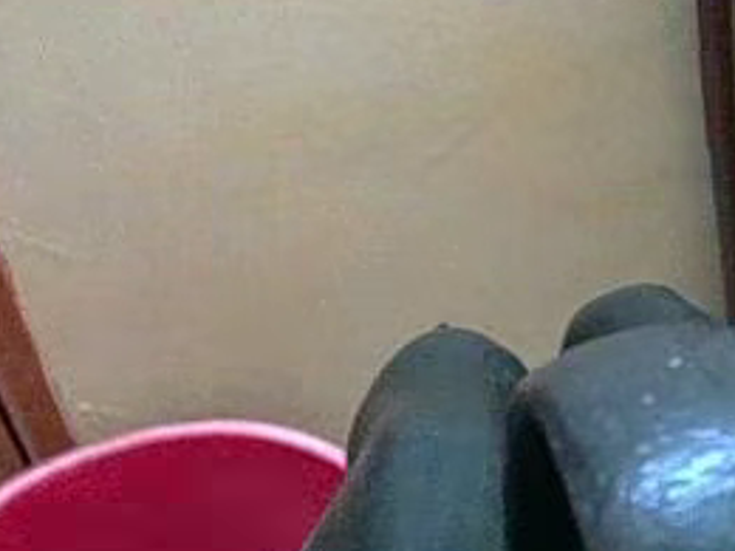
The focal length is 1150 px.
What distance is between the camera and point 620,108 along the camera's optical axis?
66.9 cm

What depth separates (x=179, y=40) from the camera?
599 millimetres

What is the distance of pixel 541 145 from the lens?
676mm

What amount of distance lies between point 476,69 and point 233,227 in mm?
167

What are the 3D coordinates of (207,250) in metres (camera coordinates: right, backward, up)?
(-0.092, -0.684, 0.015)

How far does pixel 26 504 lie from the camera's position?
69.5 cm

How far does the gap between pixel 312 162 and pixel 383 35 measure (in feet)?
0.281

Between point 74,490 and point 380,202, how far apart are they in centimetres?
25.2

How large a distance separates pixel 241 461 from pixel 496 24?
302 millimetres

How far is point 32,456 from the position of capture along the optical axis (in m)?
0.764

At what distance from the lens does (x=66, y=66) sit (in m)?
0.598

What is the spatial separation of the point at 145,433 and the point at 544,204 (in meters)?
0.279

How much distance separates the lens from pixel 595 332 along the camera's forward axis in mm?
89

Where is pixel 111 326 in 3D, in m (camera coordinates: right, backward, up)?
(-0.152, -0.709, -0.030)

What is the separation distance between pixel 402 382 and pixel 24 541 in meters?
0.661

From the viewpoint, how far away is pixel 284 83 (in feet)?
2.046

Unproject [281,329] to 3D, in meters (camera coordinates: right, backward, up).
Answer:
(-0.053, -0.733, -0.033)

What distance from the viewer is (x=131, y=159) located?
2.097ft
